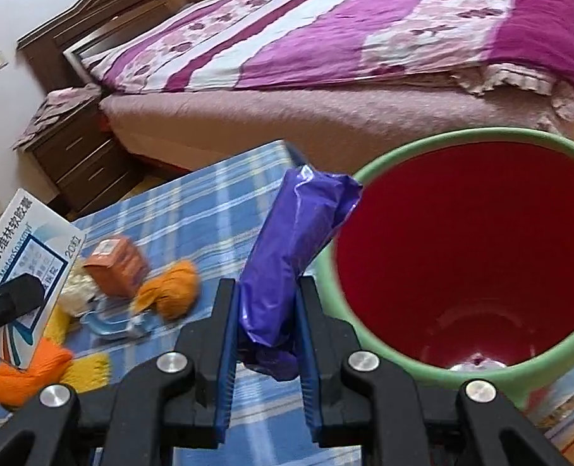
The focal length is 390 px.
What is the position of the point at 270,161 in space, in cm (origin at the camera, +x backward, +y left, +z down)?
(-48.5, 2.1, -9.0)

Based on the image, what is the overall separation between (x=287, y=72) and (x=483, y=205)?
0.692m

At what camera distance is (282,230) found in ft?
0.401

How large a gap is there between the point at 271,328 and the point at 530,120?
0.603 meters

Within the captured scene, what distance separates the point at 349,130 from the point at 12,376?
2.321ft

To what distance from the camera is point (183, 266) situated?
355mm

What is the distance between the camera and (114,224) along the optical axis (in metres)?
0.503

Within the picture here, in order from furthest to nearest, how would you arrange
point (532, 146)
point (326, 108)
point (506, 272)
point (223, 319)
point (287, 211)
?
point (326, 108)
point (506, 272)
point (532, 146)
point (287, 211)
point (223, 319)

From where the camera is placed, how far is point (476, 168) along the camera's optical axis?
0.346 meters

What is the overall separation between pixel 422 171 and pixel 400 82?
1.395 feet

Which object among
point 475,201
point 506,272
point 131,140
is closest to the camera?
point 475,201

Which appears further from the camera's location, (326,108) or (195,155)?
(195,155)

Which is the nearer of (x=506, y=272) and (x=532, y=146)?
(x=532, y=146)

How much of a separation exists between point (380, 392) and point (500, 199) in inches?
13.82

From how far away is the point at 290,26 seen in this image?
1.294 meters

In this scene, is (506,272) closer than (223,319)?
No

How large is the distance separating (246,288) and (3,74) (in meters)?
2.203

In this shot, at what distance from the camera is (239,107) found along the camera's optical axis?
3.264 ft

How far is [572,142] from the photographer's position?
0.830 feet

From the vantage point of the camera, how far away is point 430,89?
654 millimetres

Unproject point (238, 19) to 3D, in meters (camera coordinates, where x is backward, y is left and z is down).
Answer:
(-1.793, 0.243, -1.109)

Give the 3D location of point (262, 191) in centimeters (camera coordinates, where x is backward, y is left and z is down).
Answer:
(-44.1, 2.8, -4.7)

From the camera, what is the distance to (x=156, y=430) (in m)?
0.059
